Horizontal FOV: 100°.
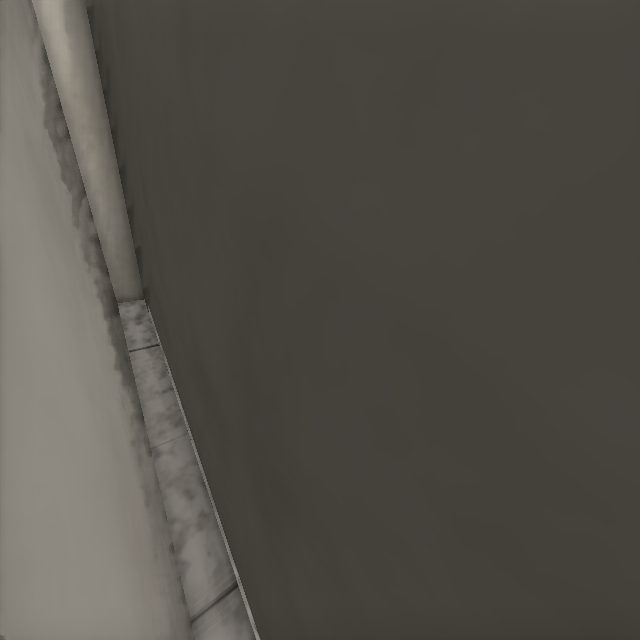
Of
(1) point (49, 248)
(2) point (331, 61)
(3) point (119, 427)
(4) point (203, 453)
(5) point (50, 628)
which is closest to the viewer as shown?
(5) point (50, 628)

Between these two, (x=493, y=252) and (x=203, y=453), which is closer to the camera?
(x=493, y=252)

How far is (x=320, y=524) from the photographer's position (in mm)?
175

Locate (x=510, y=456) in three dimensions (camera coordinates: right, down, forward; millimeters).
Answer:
(50, 36, 70)

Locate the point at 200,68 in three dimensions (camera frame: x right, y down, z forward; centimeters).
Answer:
(-8.0, -16.9, 17.8)

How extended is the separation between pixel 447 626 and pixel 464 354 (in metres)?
0.11

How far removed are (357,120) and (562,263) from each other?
73mm

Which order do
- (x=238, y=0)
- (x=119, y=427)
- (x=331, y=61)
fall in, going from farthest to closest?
1. (x=119, y=427)
2. (x=238, y=0)
3. (x=331, y=61)

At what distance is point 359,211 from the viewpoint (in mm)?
94

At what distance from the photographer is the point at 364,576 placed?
0.14 metres

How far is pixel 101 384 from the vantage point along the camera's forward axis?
0.20 metres

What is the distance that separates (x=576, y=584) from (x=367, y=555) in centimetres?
10.0

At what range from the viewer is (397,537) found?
0.11 meters

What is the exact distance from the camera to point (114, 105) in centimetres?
59.9

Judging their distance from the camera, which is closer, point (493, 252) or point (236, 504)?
point (493, 252)

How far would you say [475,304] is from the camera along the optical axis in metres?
0.07

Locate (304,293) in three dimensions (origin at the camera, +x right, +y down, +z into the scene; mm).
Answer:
(-8, -13, 133)

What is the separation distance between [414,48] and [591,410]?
9.5 centimetres

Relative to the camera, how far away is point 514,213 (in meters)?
0.06

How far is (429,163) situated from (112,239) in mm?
1242

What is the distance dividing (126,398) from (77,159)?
2.813ft

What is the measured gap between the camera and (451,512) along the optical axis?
89 millimetres

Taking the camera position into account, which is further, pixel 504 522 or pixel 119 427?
pixel 119 427
